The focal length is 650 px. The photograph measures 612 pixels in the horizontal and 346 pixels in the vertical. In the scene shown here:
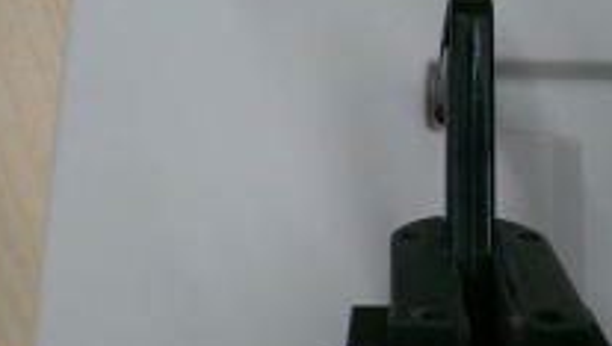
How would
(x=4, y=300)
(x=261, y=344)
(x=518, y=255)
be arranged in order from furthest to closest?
1. (x=4, y=300)
2. (x=261, y=344)
3. (x=518, y=255)

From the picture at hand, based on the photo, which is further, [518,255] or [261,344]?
[261,344]

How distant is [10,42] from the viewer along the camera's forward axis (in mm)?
187

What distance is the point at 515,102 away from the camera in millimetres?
127

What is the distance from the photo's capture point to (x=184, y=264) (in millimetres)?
120

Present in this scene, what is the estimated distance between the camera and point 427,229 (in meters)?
0.105

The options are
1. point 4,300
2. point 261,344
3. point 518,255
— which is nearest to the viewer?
point 518,255

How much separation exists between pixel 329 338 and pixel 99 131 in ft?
0.194

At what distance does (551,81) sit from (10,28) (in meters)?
0.143

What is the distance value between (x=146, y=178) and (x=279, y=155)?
2.5 cm

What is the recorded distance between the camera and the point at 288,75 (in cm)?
12.7

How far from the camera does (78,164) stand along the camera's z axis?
0.129m

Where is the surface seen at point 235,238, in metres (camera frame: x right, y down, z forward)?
(-0.012, 0.012, 0.120)

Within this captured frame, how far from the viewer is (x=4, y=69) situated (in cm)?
18.6

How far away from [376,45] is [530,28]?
32 mm

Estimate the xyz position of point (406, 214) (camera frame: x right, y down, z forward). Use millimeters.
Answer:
(19, 8, 118)

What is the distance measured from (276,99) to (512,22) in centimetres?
5.0

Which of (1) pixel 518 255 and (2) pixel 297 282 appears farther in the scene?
(2) pixel 297 282

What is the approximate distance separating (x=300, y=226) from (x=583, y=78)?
0.214 ft

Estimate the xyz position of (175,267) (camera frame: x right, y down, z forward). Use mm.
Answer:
(-23, 17, 121)

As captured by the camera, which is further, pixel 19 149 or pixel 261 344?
pixel 19 149

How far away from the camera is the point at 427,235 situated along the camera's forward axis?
100 millimetres

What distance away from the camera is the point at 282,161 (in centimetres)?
12.3
